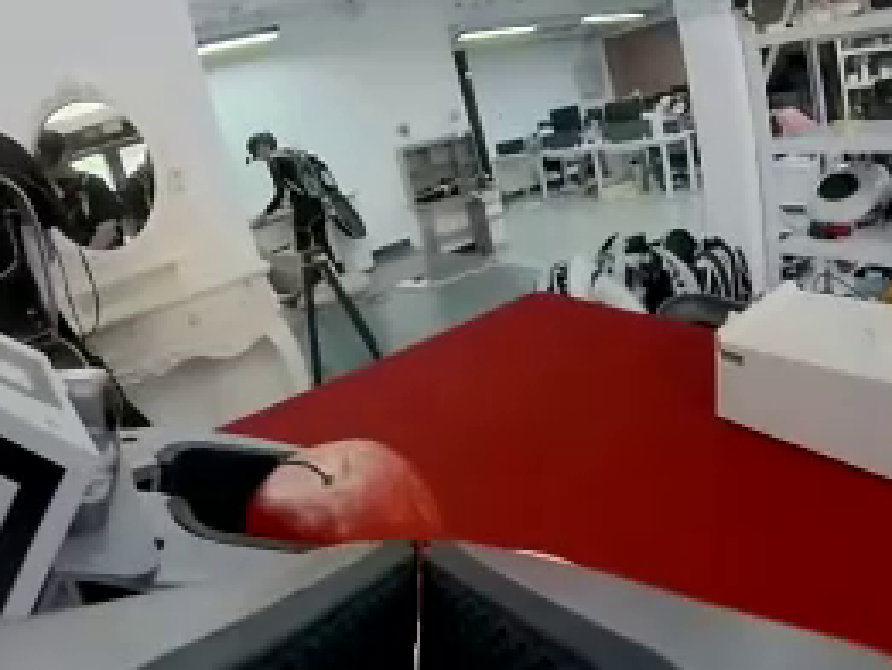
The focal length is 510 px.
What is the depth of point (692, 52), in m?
1.890
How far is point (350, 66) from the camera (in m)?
4.668
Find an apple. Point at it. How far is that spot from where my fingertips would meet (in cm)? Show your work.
Where the fingertips would meet: pixel (400, 539), depth ≈ 10.7 cm
Apple: pixel (336, 493), depth ≈ 19.0 cm
Forward = object depth - fingertip depth = 19.0 - 10.7 = 8.3 cm
Right of the fingertips ≈ -3.0 cm
Down from the fingertips ≈ 2.3 cm
Straight-line distance = √(forward² + right² + down²) = √(8.3² + (-3.0)² + 2.3²) = 9.1 cm
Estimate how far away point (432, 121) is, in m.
5.113
